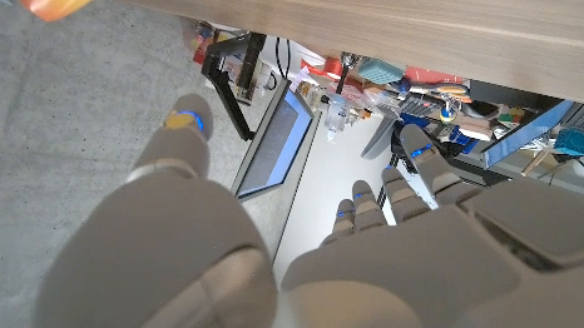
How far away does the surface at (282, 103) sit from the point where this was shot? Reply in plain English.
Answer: In this image, the depth of the surface at (282, 103) is roughly 31.8 in.
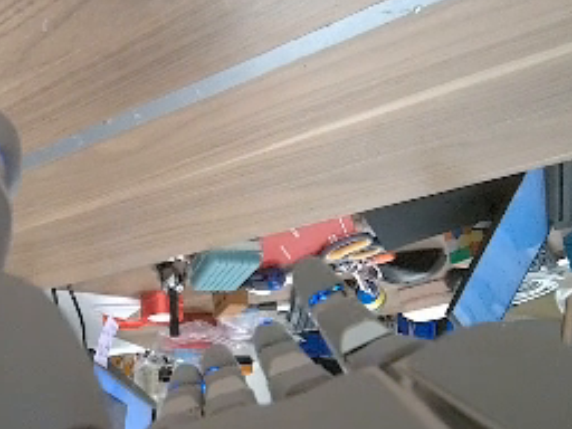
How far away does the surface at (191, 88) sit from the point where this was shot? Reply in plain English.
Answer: In this image, the depth of the surface at (191, 88) is roughly 14.7 in.
